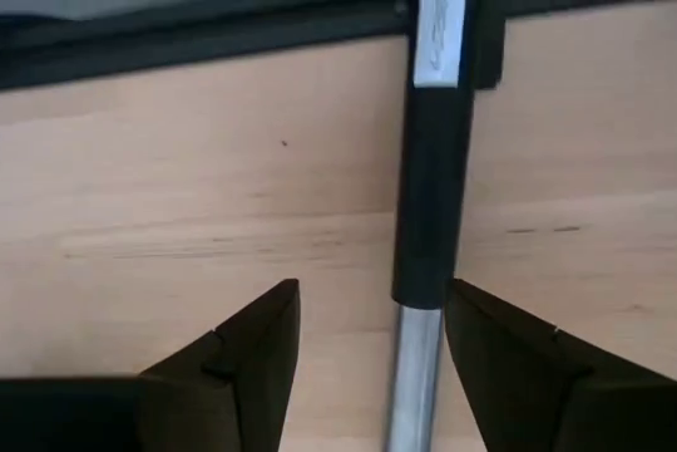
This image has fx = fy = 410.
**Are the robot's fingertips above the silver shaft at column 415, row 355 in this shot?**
Yes

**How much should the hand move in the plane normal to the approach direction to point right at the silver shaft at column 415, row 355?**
Right 0.7 in and down 1.5 in

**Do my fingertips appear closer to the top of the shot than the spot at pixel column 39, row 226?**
No

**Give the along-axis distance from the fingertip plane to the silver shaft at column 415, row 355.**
Roughly 1.1 in

